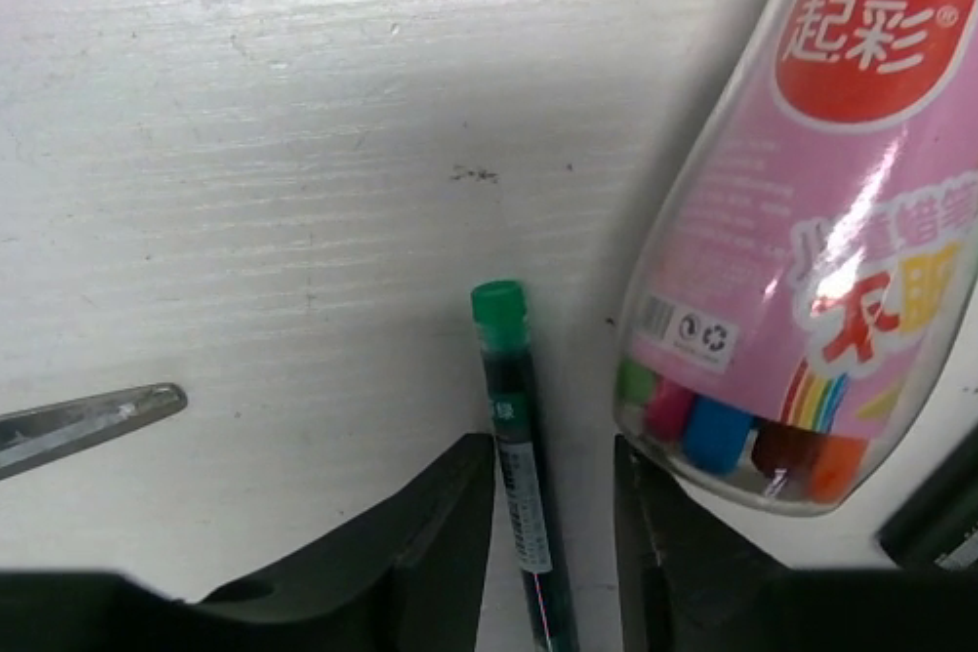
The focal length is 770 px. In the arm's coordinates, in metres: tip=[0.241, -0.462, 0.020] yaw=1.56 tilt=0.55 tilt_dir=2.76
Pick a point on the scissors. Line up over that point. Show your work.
Scissors: at (10, 444)
Going straight down, the gripper lands at: (550, 448)
Gap right in the image ≈ -0.096 m
Gap up in the image ≈ 0.008 m
Image right, in the arm's axes = (cos(yaw), sin(yaw)) = (cos(1.56), sin(1.56)) = (0.011, 1.000)
Image up, in the arm's axes = (-sin(yaw), cos(yaw)) = (-1.000, 0.011)
Move = gap right * image right + gap up * image up = -0.096 * (0.011, 1.000) + 0.008 * (-1.000, 0.011) = (-0.009, -0.096) m
Target = tip + move = (0.241, -0.462) + (-0.009, -0.096) = (0.232, -0.558) m
Length of the move = sqrt((-0.009)^2 + (-0.096)^2) = 0.096 m
Already lined up (within 0.02 m)? 0.096 >= 0.02, so no
